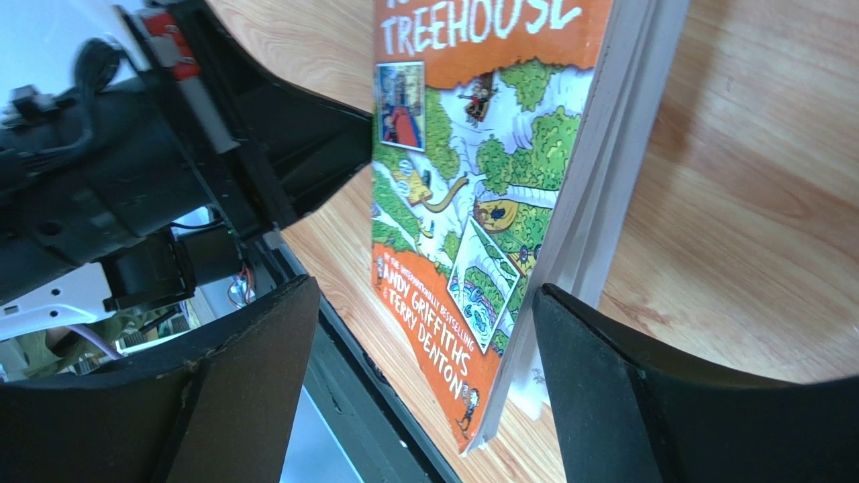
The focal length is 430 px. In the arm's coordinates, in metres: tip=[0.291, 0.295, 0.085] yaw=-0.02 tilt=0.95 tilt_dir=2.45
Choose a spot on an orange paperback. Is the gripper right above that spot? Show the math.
Orange paperback: at (484, 61)
Going straight down, the gripper lands at: (468, 270)
Gap right in the image: about 0.001 m
Gap up in the image: about 0.074 m
Image right, in the arm's axes = (cos(yaw), sin(yaw)) = (cos(-0.02), sin(-0.02)) = (1.000, -0.020)
Image up, in the arm's axes = (-sin(yaw), cos(yaw)) = (0.020, 1.000)
Move = gap right * image right + gap up * image up = 0.001 * (1.000, -0.020) + 0.074 * (0.020, 1.000) = (0.002, 0.074) m
Target = tip + move = (0.291, 0.295) + (0.002, 0.074) = (0.293, 0.369) m
Distance to move = sqrt(0.002^2 + 0.074^2) = 0.074 m
Lined up (within 0.02 m)? 0.074 >= 0.02, so no
